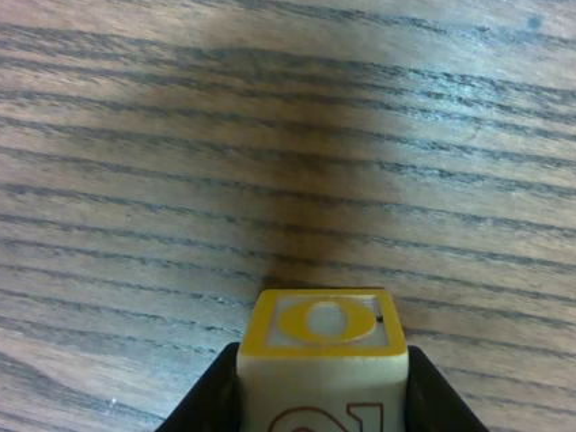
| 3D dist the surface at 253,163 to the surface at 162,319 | 0.044 m |
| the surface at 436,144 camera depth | 0.097 m |
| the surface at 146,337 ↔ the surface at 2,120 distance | 0.059 m |
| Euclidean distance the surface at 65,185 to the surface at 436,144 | 0.085 m |
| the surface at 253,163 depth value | 0.101 m |
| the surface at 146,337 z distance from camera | 0.112 m |
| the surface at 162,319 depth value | 0.111 m |
